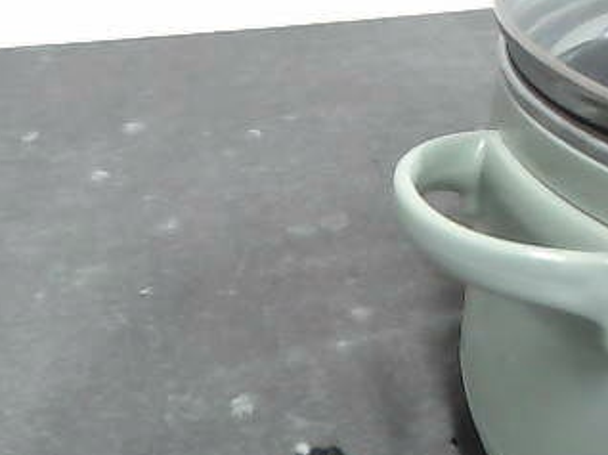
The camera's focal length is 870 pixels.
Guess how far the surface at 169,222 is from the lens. 45.0 centimeters, roughly.
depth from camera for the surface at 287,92 60.8 centimeters.
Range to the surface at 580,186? It's about 18.8 centimeters away.
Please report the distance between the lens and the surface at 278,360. Roughly 34.3 centimeters.
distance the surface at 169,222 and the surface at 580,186 I'd say 29.2 centimeters.
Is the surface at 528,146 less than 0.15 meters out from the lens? No.
